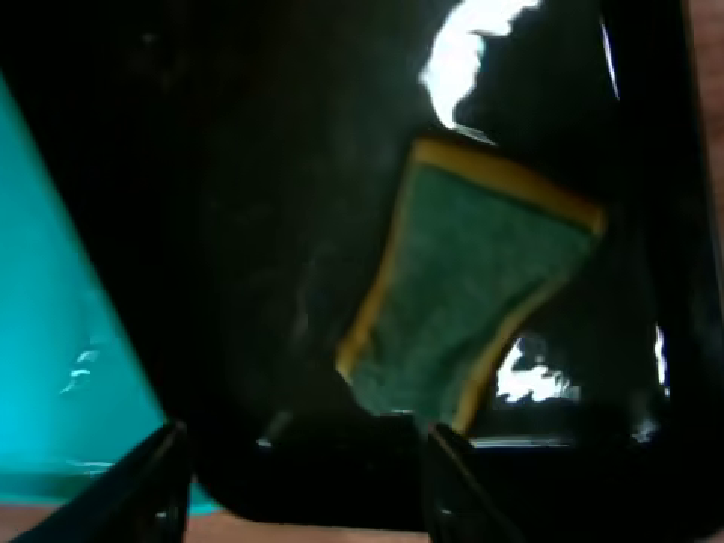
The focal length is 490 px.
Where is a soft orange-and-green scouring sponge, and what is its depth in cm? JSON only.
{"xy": [493, 234], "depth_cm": 13.9}
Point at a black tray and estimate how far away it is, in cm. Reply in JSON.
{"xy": [305, 462], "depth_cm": 22.5}
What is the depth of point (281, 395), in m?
0.224
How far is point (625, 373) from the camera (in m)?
0.162
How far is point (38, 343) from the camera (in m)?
0.284
